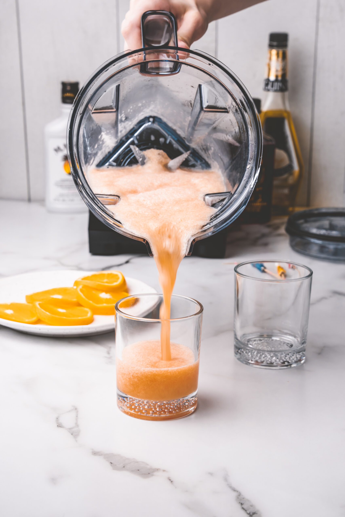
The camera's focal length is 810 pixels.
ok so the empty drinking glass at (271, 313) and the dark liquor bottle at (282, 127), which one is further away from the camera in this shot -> the dark liquor bottle
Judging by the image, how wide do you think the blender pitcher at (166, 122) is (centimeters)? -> about 19.0 cm
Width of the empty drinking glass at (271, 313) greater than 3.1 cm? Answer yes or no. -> yes
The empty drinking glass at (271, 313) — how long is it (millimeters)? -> about 105 mm
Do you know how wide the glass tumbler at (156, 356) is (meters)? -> about 0.072 m
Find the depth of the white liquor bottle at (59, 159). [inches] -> about 52.4 in
